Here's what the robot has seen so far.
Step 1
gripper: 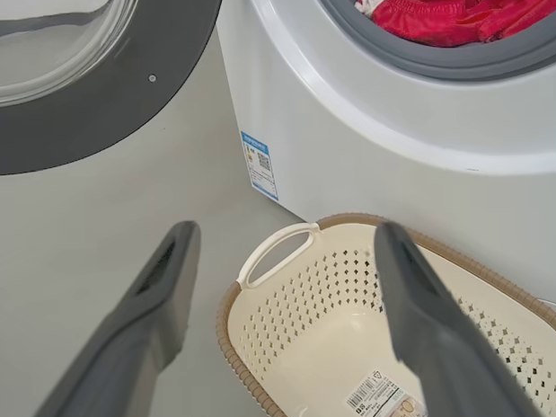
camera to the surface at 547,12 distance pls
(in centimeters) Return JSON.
{"estimate_cm": 31.0}
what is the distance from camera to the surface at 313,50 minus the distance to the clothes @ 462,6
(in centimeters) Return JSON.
{"estimate_cm": 7.0}
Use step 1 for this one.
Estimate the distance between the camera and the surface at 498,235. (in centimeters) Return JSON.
{"estimate_cm": 39.1}
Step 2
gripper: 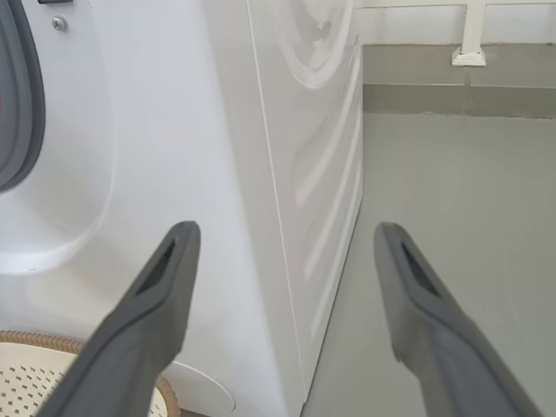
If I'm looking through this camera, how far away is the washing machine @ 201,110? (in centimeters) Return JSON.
{"estimate_cm": 21.4}
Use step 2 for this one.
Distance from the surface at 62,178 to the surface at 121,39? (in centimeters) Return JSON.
{"estimate_cm": 15.1}
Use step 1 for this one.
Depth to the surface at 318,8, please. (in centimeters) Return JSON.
{"estimate_cm": 41.7}
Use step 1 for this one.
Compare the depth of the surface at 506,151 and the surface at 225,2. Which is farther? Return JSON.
{"estimate": "surface at 225,2"}
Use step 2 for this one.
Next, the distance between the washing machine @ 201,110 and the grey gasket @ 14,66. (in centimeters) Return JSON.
{"estimate_cm": 13.4}
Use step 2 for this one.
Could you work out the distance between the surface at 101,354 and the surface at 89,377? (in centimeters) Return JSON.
{"estimate_cm": 0.4}
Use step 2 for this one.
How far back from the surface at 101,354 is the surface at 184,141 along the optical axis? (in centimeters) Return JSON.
{"estimate_cm": 16.4}
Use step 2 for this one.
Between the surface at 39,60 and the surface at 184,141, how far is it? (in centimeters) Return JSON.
{"estimate_cm": 10.8}
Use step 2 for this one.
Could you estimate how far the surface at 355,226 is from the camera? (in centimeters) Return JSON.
{"estimate_cm": 66.9}
